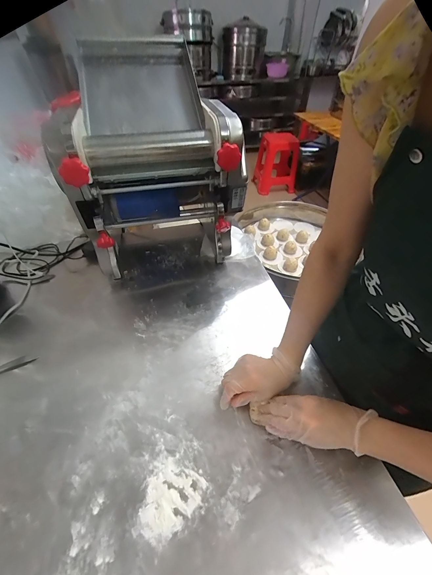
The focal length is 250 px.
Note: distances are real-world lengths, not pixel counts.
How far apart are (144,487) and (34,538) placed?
149mm

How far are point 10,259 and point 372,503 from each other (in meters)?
0.951

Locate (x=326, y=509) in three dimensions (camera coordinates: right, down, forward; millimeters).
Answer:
(161, 322, 366)

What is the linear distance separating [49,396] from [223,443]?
1.069ft

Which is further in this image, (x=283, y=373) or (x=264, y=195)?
(x=264, y=195)

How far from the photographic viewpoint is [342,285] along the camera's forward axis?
0.419m

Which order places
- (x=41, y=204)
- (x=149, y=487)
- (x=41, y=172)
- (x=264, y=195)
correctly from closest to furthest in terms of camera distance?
(x=149, y=487) → (x=41, y=204) → (x=41, y=172) → (x=264, y=195)

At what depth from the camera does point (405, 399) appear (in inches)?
14.13

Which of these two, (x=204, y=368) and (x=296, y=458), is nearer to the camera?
(x=296, y=458)

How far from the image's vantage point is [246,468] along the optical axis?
397mm

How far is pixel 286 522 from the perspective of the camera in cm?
35.5

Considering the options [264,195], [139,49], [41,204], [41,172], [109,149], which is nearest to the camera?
[109,149]

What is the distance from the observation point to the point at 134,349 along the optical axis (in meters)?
0.540

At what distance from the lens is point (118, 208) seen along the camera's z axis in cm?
65.1

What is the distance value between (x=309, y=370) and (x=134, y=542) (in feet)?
1.278

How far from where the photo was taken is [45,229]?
756 millimetres

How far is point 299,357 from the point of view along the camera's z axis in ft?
1.435

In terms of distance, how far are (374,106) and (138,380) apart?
1.720 ft

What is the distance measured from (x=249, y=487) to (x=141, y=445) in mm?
182

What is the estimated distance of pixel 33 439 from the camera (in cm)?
41.6

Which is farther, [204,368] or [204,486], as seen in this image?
[204,368]

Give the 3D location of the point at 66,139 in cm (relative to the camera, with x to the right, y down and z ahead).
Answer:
(-25.3, -25.1, 42.7)

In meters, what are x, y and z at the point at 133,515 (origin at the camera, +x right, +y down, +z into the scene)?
(-0.117, 0.322, 0.357)
